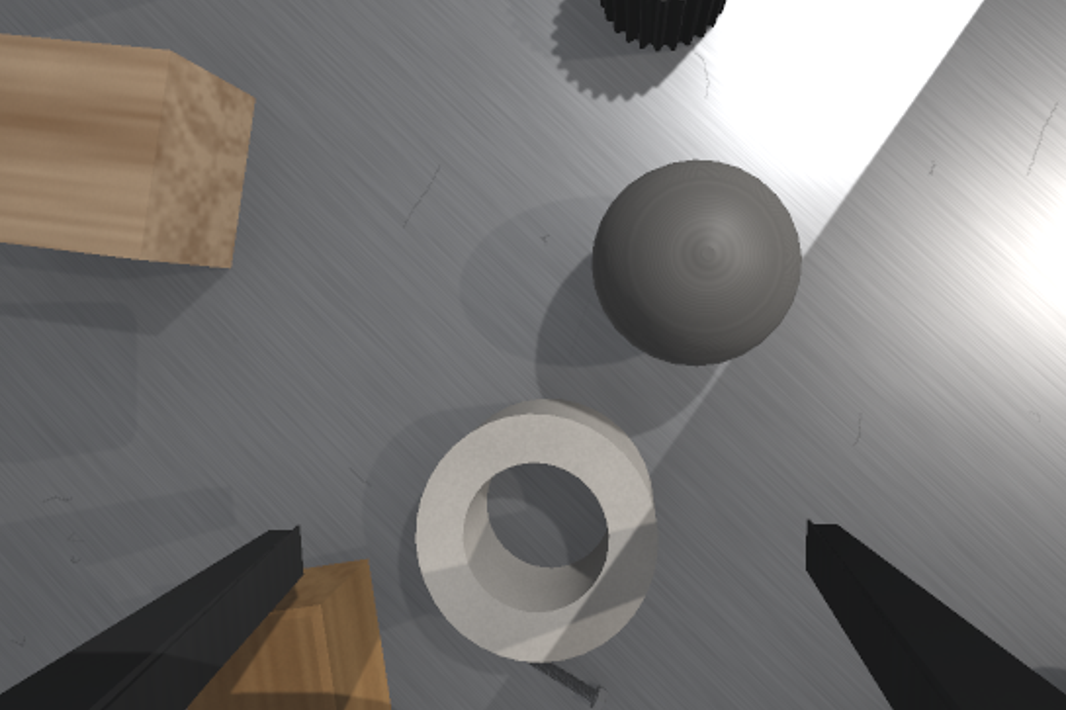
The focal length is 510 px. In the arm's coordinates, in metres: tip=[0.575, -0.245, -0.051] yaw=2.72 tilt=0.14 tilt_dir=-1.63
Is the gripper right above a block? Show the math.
Block: pixel (304, 679)
Where the gripper would land: (571, 488)
Gap right in the picture ≈ -0.056 m
Gap up in the picture ≈ -0.033 m
Picture right, in the arm's axes = (cos(yaw), sin(yaw)) = (cos(2.72), sin(2.72)) = (-0.912, 0.409)
Picture up, in the arm's axes = (-sin(yaw), cos(yaw)) = (-0.409, -0.912)
Move = gap right × picture right + gap up × picture up = -0.056 × (-0.912, 0.409) + (-0.033) × (-0.409, -0.912) = (0.065, 0.007) m
New position = tip + move = (0.575, -0.245) + (0.065, 0.007) = (0.640, -0.238) m
Distance to move = √(0.065² + 0.007²) = 0.065 m
Lined up (within 0.02 m)? 0.065 ≥ 0.02, so no
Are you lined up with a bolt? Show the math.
Bolt: pixel (576, 685)
Where the gripper would land: (571, 488)
Gap right in the picture ≈ 0.001 m
Gap up in the picture ≈ -0.047 m
Picture right, in the arm's axes = (cos(yaw), sin(yaw)) = (cos(2.72), sin(2.72)) = (-0.912, 0.409)
Picture up, in the arm's axes = (-sin(yaw), cos(yaw)) = (-0.409, -0.912)
Move = gap right × picture right + gap up × picture up = 0.001 × (-0.912, 0.409) + (-0.047) × (-0.409, -0.912) = (0.018, 0.043) m
New position = tip + move = (0.575, -0.245) + (0.018, 0.043) = (0.593, -0.202) m
Distance to move = √(0.018² + 0.043²) = 0.047 m
Lined up (within 0.02 m)? 0.047 ≥ 0.02, so no
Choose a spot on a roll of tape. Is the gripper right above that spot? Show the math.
Roll of tape: pixel (513, 587)
Where the gripper would land: (571, 488)
Gap right in the picture ≈ -0.012 m
Gap up in the picture ≈ -0.019 m
Picture right, in the arm's axes = (cos(yaw), sin(yaw)) = (cos(2.72), sin(2.72)) = (-0.912, 0.409)
Picture up, in the arm's axes = (-sin(yaw), cos(yaw)) = (-0.409, -0.912)
Move = gap right × picture right + gap up × picture up = -0.012 × (-0.912, 0.409) + (-0.019) × (-0.409, -0.912) = (0.019, 0.012) m
New position = tip + move = (0.575, -0.245) + (0.019, 0.012) = (0.594, -0.233) m
Distance to move = √(0.019² + 0.012²) = 0.022 m
Lined up (within 0.02 m)? 0.022 ≥ 0.02, so no
